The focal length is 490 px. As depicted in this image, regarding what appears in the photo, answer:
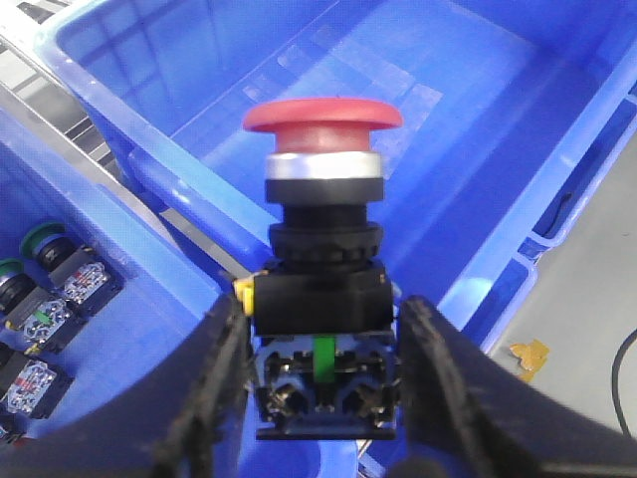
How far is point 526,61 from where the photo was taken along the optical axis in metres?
0.534

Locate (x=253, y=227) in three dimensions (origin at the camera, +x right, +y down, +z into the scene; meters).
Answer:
(-0.035, 0.006, 0.255)

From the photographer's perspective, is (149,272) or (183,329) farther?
(183,329)

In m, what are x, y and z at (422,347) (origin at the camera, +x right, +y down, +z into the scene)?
(0.020, 0.025, 0.095)

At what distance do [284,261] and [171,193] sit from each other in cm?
22.3

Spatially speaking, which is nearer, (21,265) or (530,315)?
(21,265)

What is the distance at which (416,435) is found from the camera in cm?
10.0

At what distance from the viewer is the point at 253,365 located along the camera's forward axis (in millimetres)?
112

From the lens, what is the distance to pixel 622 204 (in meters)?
1.117

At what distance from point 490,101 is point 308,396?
0.467m

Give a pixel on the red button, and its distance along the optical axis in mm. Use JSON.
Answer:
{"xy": [323, 117], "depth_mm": 104}

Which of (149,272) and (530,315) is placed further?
(530,315)

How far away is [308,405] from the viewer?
111 millimetres

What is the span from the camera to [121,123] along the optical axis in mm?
285

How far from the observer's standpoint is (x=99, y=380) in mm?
371

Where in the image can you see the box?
(150,164)

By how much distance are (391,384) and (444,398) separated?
0.028 metres

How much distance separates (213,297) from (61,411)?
20.8 cm

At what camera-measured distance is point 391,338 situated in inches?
4.42
